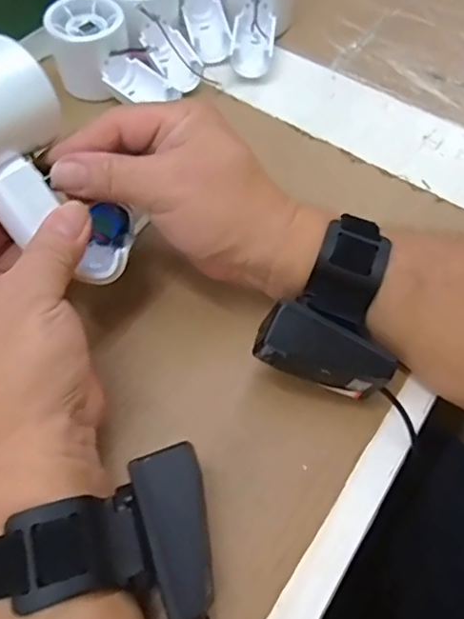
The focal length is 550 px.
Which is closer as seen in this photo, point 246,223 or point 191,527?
point 191,527

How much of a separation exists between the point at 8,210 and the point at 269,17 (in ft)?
0.969

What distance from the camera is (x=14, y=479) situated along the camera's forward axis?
225mm

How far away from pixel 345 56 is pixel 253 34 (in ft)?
0.273

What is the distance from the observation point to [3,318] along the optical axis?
230 millimetres

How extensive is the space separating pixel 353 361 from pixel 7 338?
16.2 centimetres

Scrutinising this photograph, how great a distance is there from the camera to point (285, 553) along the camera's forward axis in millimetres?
281

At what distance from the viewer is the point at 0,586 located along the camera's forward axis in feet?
0.699

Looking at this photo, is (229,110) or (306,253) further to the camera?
(229,110)

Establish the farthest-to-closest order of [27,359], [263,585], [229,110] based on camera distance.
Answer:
1. [229,110]
2. [263,585]
3. [27,359]

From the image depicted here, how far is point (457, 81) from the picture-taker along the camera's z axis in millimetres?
453

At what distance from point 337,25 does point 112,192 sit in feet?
1.100

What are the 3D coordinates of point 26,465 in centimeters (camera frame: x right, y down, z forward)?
(-8.1, 6.1, 22.5)

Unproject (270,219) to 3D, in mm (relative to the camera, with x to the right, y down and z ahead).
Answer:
(20, -47, 284)

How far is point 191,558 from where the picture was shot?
244 mm

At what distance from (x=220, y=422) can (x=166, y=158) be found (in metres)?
0.147

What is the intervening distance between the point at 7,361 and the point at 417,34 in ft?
1.512

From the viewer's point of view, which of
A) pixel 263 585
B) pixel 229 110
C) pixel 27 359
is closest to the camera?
pixel 27 359

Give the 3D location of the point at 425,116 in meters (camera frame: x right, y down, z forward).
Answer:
(0.156, -0.156, 0.430)

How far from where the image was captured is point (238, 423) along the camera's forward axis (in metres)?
0.314

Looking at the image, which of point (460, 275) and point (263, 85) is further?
point (263, 85)

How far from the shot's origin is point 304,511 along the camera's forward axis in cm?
29.1

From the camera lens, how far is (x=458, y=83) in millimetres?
453
